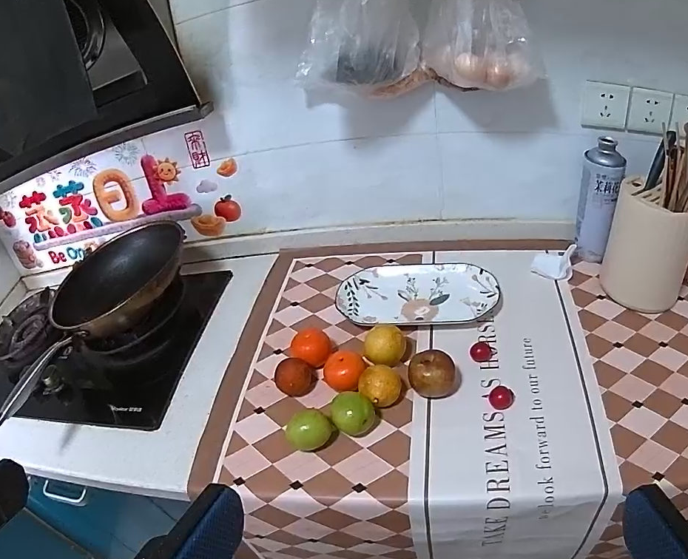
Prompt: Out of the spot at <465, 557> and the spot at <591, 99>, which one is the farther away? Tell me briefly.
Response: The spot at <591, 99> is farther.

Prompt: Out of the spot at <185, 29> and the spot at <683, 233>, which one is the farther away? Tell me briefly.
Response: The spot at <185, 29> is farther.

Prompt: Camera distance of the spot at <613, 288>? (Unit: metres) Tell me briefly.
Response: Approximately 0.689 metres.

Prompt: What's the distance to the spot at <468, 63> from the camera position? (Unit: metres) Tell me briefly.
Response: Its depth is about 0.608 metres.

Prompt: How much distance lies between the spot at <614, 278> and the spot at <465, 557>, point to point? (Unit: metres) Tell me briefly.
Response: About 0.522 metres apart.

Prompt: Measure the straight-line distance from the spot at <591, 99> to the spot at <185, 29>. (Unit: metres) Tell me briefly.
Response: 0.737 metres

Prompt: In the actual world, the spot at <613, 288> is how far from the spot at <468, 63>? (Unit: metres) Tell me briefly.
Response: Roughly 0.448 metres.

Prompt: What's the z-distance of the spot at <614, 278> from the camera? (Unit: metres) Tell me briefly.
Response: Roughly 0.683 metres from the viewpoint.

